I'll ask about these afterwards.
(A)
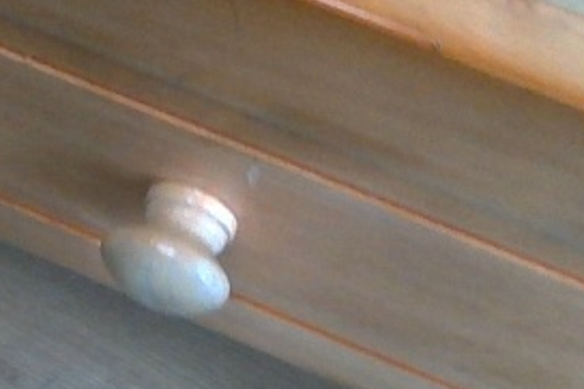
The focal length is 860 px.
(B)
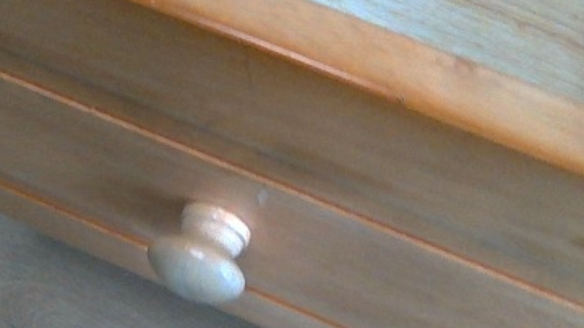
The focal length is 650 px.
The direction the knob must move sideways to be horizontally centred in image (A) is right.
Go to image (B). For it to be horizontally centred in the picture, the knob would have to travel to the right.
